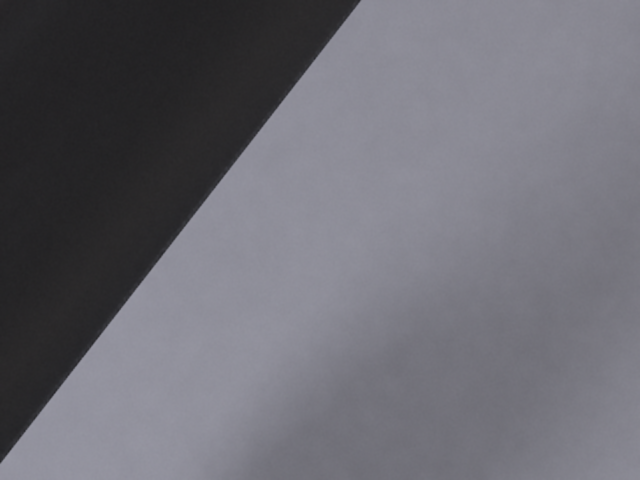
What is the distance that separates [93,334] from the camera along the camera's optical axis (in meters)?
0.433

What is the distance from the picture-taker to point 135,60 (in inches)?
17.11

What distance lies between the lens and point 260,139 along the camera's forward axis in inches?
38.35

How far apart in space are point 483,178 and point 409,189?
0.116ft

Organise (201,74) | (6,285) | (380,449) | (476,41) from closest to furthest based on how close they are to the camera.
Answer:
(6,285) → (201,74) → (380,449) → (476,41)

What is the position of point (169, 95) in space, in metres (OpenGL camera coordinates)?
(-0.032, 0.031, -0.437)

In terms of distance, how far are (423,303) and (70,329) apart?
53.0 centimetres

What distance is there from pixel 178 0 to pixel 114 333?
509 mm

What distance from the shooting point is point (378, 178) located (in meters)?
0.967

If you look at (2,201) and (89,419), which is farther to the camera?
(89,419)

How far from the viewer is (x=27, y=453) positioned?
91.9 centimetres

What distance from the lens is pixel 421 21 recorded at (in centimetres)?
99.7

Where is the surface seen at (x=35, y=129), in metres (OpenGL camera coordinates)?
(-0.058, 0.023, -0.420)

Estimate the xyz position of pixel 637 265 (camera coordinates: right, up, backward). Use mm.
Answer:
(147, -12, -952)

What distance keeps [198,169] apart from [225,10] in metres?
0.035

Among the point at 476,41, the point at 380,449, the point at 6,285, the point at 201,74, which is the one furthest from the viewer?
the point at 476,41

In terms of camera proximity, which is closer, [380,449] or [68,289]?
[68,289]

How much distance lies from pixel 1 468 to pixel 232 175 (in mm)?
174

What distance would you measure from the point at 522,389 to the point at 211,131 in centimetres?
50.6

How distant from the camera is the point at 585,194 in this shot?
96.4 cm

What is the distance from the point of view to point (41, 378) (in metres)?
0.421

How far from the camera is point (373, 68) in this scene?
988mm
